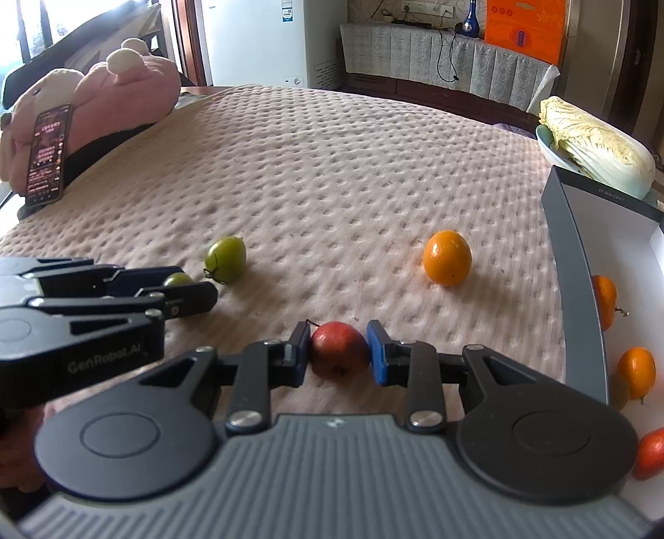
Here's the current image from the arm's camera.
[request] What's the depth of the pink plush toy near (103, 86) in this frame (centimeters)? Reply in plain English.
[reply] The range from the camera to the pink plush toy near (103, 86) is 33.3 centimeters.
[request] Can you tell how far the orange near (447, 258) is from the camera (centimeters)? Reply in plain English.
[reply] The estimated depth of the orange near (447, 258) from the camera is 18.2 centimeters.
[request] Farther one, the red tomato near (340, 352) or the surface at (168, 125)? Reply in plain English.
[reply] In terms of distance to the camera, between the red tomato near (340, 352) and the surface at (168, 125) the larger belongs to the surface at (168, 125).
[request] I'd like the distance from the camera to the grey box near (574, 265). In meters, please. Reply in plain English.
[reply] From where the picture was taken, the grey box near (574, 265) is about 0.167 meters away.
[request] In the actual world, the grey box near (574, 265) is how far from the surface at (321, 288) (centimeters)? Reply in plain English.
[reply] In the real scene, the grey box near (574, 265) and the surface at (321, 288) are separated by 17.8 centimeters, point to point.
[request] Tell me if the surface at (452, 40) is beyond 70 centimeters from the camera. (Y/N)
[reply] Y.
